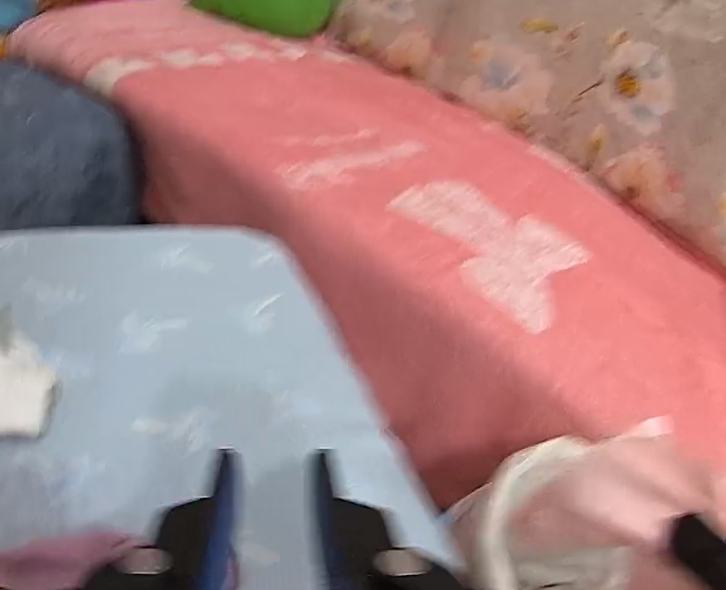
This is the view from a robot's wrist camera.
Order pixel (220, 319) and pixel (370, 489) by distance to the camera: which is closest? -> pixel (370, 489)
Identify whichever of pixel (231, 58) and pixel (626, 194) lies farther from the camera. -> pixel (626, 194)
I'm wondering how far pixel (271, 576) is from pixel (626, 194). (in inches) -> approx. 39 inches
